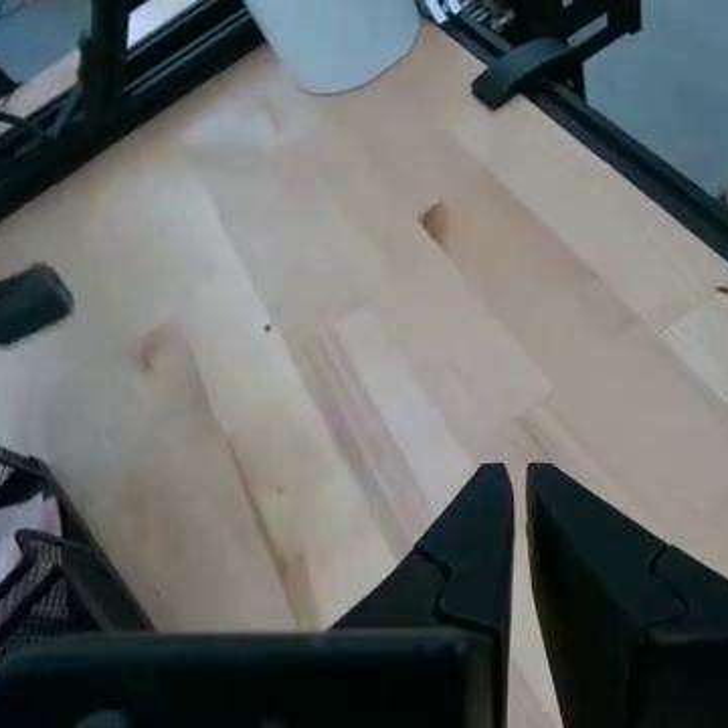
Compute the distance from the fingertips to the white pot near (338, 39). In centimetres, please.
36.3 cm
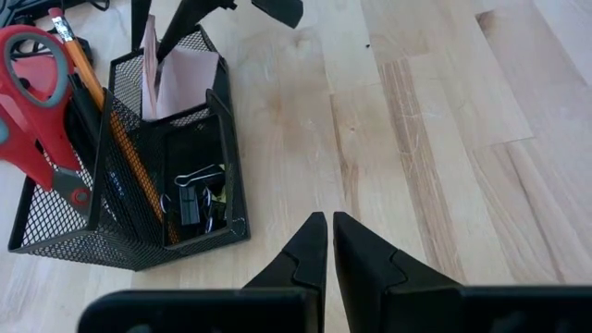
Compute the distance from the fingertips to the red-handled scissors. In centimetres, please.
17.7 cm
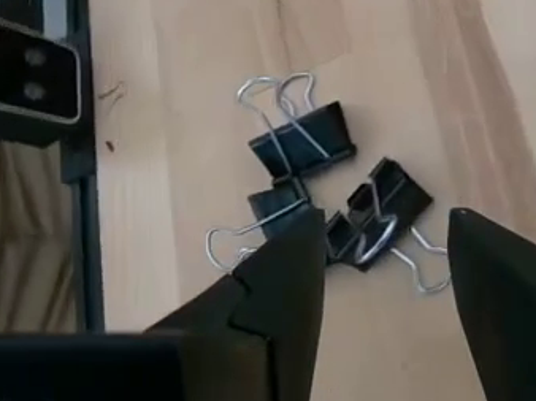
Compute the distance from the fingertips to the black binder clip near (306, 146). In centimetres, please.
6.9 cm
